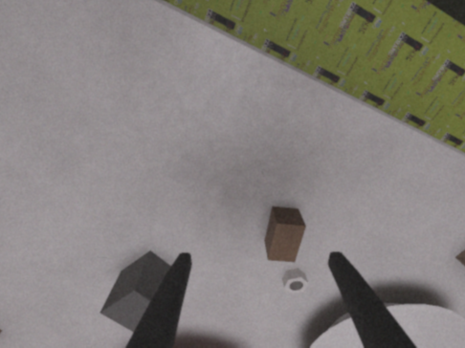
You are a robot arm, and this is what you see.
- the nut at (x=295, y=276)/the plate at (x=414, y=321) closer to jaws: The nut
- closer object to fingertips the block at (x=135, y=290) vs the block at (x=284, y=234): The block at (x=284, y=234)
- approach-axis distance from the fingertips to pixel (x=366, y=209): 6.5 centimeters
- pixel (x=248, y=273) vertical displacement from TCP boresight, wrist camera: 8.7 centimeters down
